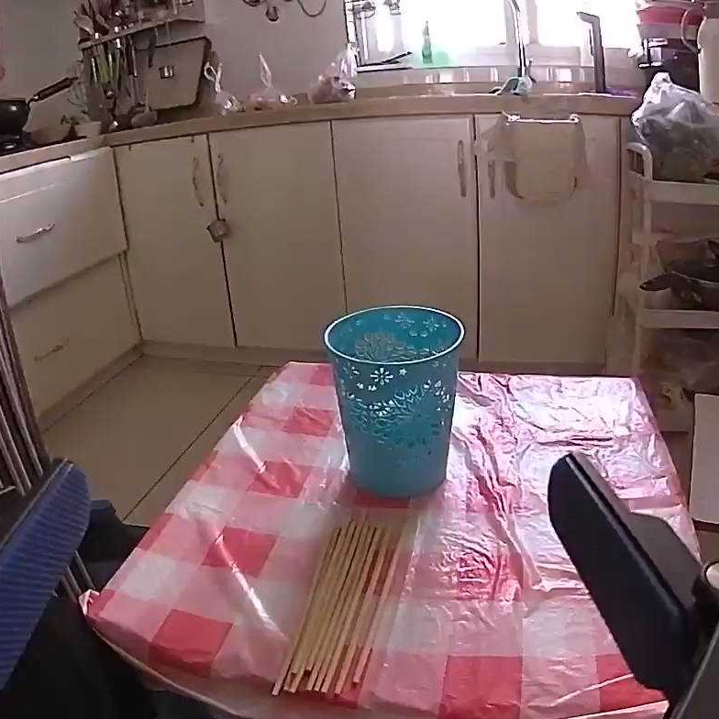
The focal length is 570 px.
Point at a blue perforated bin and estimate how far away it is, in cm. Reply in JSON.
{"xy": [388, 389], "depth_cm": 47.2}
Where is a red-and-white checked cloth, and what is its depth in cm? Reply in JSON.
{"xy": [494, 649], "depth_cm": 33.5}
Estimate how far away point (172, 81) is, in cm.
192.1
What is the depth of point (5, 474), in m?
0.586
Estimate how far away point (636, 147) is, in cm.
102.9
